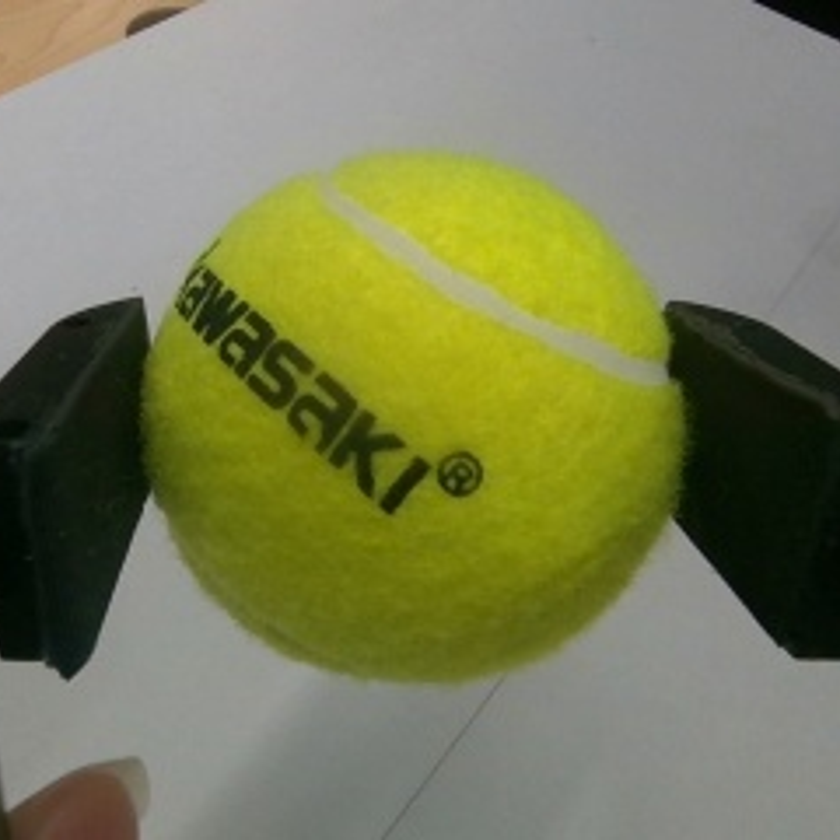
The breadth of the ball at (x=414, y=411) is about 6.8 centimeters.
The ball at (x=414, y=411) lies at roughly 8.2 centimeters from the camera.
